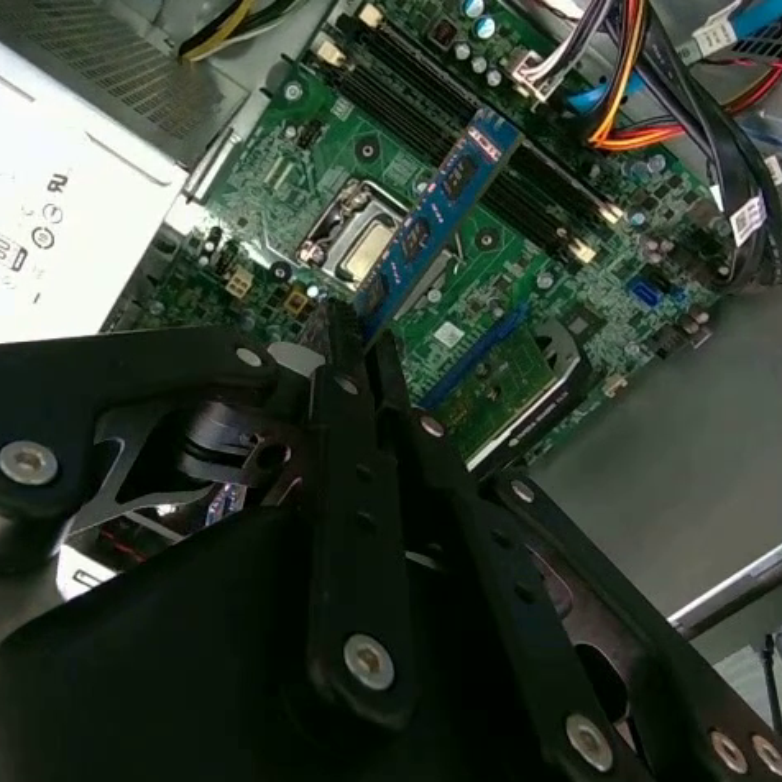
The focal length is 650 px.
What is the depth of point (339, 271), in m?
0.332
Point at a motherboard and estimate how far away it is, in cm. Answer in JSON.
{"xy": [564, 280], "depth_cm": 33.4}
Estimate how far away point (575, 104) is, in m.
0.268
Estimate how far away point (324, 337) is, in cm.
14.8
